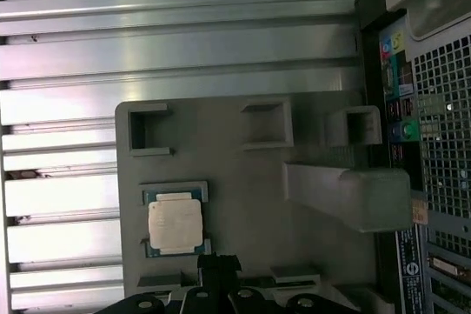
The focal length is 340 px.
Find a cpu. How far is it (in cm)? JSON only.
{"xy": [175, 222], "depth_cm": 27.8}
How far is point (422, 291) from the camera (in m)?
0.28
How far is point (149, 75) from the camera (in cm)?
30.5
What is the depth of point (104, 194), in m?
0.30
